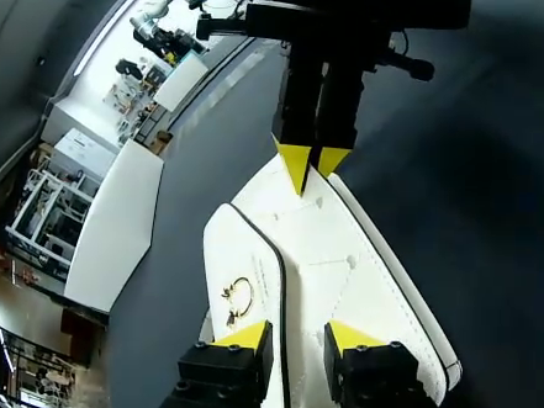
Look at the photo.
[request] Distance of the point at (469, 139) from the lens? Use cm.
[reply] 15.5 cm
[request] How much farther into the scene does the point at (78, 168) lie than the point at (246, 115)? Use cm.
[reply] 329.3 cm
[request] How far away from the viewer does the point at (496, 286) sit? Use cm.
[reply] 10.1 cm
[request] In terms of distance to the camera, which is greater: the point at (329, 332) or the point at (397, 54)?
[reply] The point at (397, 54)
[request] What's the range from the camera to the point at (88, 326)? Use cm.
[reply] 352.8 cm
